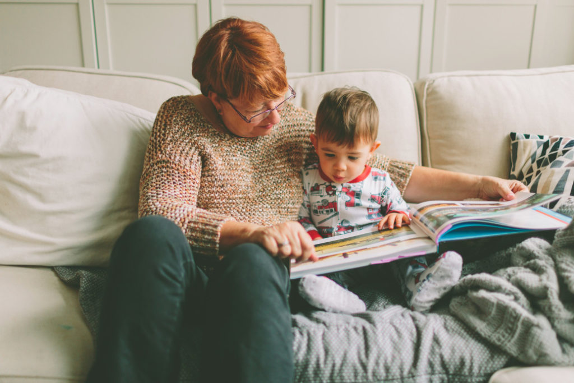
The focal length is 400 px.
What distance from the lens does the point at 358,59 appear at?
2.20 metres

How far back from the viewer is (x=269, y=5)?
2.15m

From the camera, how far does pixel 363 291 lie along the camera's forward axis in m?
1.02

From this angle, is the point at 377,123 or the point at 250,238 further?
the point at 377,123

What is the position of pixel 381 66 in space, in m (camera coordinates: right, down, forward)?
(0.53, -0.70, 2.21)

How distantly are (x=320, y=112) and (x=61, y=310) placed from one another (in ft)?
2.58

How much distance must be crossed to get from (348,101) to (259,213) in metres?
0.39

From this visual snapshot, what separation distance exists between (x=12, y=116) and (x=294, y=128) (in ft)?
2.43

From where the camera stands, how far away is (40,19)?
2.21 meters

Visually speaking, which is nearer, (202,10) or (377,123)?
(377,123)

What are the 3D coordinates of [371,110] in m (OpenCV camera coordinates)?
(0.23, -0.22, 1.08)

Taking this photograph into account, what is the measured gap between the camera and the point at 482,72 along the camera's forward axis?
143cm

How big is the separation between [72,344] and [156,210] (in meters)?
0.31

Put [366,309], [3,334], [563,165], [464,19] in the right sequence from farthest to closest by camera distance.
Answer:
[464,19], [563,165], [366,309], [3,334]

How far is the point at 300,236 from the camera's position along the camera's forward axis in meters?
0.82

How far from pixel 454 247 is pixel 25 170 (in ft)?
3.71

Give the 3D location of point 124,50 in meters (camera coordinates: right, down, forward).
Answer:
(-0.92, -0.80, 2.23)

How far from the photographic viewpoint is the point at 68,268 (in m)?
1.03

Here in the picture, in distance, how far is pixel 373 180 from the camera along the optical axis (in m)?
1.15

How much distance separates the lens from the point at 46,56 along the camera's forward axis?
227 centimetres

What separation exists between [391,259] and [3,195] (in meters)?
0.98

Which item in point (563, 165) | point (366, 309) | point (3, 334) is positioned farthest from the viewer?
point (563, 165)

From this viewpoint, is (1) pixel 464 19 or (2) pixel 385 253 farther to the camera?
(1) pixel 464 19
